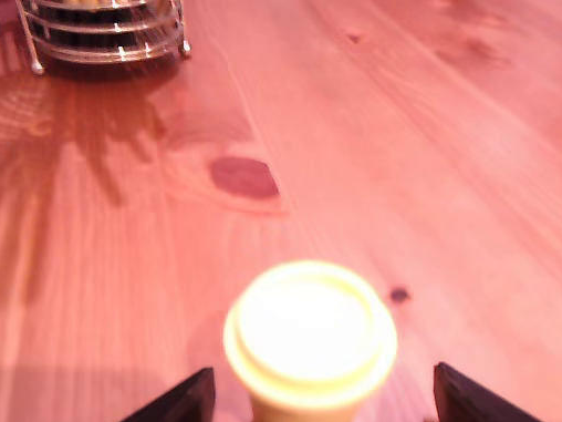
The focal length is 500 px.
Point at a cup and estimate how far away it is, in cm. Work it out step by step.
Pixel: (310, 335)
Edges: (230, 309), (365, 397)
Apparent size = sqrt((365 - 230)**2 + (397 - 309)**2) = 161 px
Real size ~ 3.4 cm
Distance = focal length * real size / apparent size = 500 * 3.4 / 161 = 10.6 cm
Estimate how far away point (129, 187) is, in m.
0.208
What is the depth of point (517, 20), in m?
0.393
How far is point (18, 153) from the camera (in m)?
0.223
